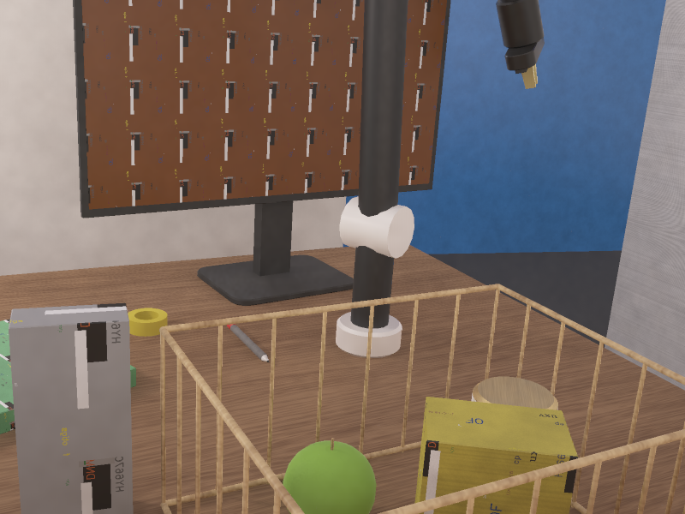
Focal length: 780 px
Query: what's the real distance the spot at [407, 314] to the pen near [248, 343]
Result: 10.5 inches
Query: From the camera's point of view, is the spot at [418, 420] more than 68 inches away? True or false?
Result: False
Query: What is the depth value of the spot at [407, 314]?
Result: 45.3 inches
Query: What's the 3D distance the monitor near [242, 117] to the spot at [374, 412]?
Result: 19.8 inches
